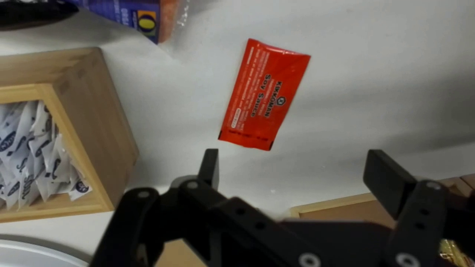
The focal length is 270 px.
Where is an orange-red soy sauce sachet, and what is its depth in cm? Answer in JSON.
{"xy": [264, 96], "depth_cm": 20.0}
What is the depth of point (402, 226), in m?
0.084
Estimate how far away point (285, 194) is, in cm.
26.4
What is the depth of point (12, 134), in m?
0.144
